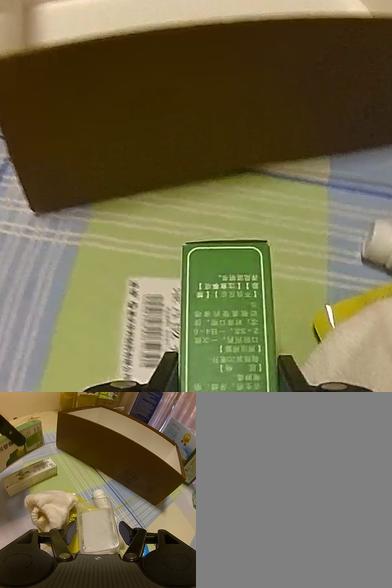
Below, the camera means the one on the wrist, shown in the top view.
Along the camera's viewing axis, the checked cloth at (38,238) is 27 cm out.
